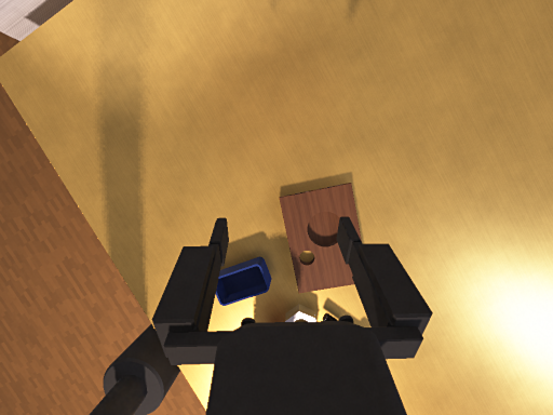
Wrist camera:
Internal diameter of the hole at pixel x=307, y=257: 0.019m
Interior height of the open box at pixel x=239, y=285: 0.027m
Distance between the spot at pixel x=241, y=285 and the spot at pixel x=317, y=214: 0.139m
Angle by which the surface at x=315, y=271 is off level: 0°
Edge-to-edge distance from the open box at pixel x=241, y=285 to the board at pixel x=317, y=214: 0.033m
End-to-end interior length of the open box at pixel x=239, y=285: 0.062m
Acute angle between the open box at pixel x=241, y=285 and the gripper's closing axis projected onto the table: 21°
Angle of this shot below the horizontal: 82°
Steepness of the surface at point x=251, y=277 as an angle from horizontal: 0°
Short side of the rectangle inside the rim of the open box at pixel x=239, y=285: 0.033m
